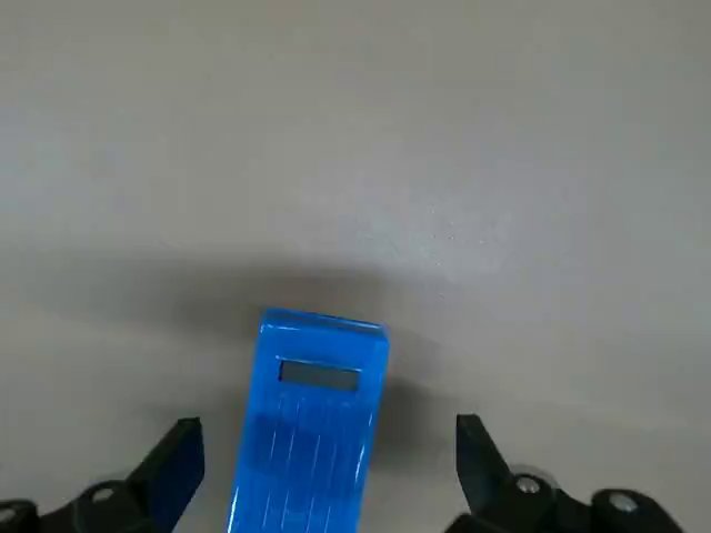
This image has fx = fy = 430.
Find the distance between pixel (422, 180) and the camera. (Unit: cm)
I'd estimate 20.0 cm.
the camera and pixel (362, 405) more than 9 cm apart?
Yes
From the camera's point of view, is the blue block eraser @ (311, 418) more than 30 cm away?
No
